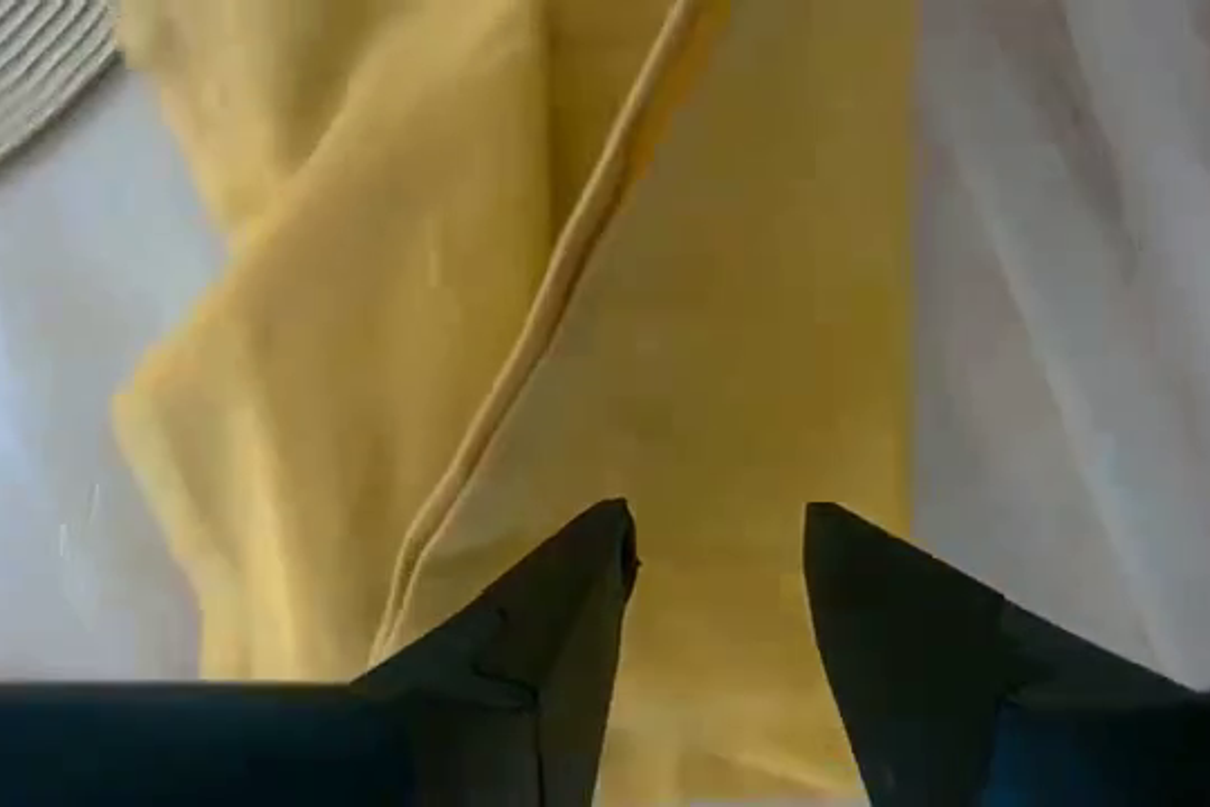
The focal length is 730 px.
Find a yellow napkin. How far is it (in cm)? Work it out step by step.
Location: (440, 373)
Opposite edges: (122, 394), (908, 402)
Apparent size = sqrt((908 - 122)^2 + (402 - 394)^2) = 786 px
True size ≈ 21.2 cm
Distance from the camera = focal length * true size / apparent size = 730 * 21.2 / 786 = 19.7 cm
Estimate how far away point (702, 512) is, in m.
0.189
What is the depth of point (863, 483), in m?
0.192
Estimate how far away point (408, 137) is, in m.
0.184
